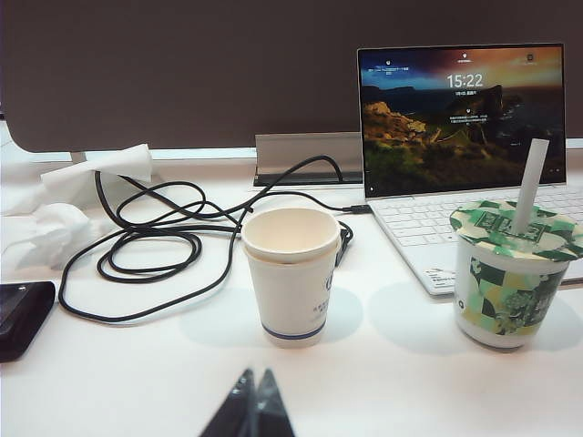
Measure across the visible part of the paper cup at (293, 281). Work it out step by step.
Real size ≈ 10.9 cm
Opposite edges: (293, 208), (293, 347)
Size in the image = 347 - 208 = 139 px
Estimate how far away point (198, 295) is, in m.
0.388
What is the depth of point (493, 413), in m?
0.272
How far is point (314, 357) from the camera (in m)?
0.317
